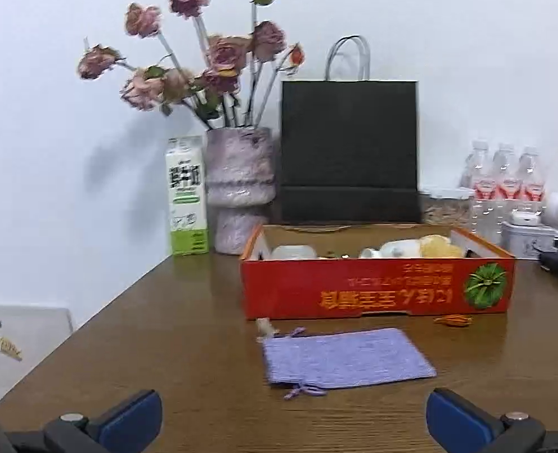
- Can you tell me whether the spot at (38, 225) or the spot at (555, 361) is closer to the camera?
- The spot at (555, 361) is nearer.
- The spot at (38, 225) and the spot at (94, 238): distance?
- Close to 17.7 centimeters.
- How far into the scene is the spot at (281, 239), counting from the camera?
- Maybe 67.1 centimeters.
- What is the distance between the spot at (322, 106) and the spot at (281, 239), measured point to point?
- Estimated: 25.7 centimeters.
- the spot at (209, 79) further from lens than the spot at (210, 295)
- Yes.
